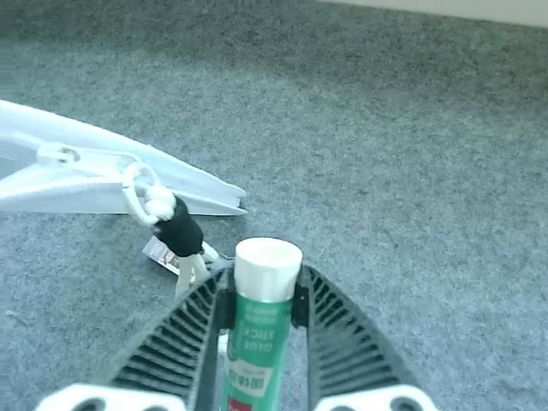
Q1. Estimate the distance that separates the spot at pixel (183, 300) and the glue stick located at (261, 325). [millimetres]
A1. 26 millimetres

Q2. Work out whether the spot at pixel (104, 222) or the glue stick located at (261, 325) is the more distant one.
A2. The spot at pixel (104, 222)

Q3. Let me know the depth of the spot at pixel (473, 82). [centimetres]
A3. 35.4 centimetres

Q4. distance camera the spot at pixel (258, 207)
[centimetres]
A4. 32.8 centimetres

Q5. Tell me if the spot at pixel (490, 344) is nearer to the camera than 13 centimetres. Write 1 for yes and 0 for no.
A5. 0

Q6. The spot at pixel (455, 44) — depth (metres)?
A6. 0.374 metres

